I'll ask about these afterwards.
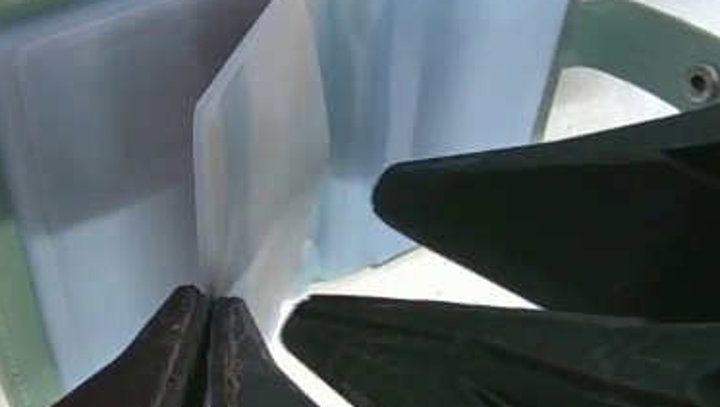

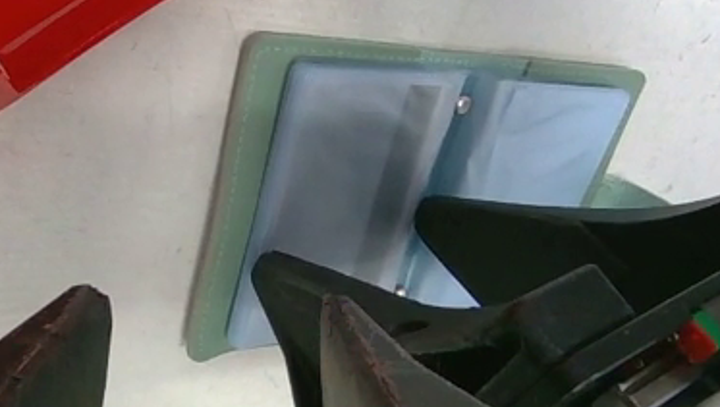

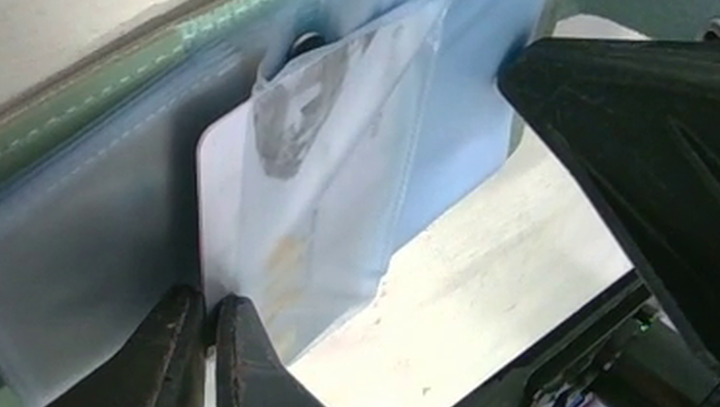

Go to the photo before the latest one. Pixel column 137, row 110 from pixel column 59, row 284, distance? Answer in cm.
Close to 5.5 centimetres.

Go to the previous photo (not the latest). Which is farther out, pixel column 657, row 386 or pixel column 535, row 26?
pixel column 535, row 26

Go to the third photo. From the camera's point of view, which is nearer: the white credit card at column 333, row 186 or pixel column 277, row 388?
It's pixel column 277, row 388.

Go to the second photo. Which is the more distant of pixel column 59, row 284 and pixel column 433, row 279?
Pixel column 433, row 279 sits farther back.

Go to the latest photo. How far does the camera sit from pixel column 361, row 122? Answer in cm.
It's about 16.0 centimetres away.

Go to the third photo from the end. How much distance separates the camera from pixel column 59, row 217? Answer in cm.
Looks like 16.5 centimetres.

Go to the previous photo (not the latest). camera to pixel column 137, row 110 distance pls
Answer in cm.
Estimated at 21.4 centimetres.

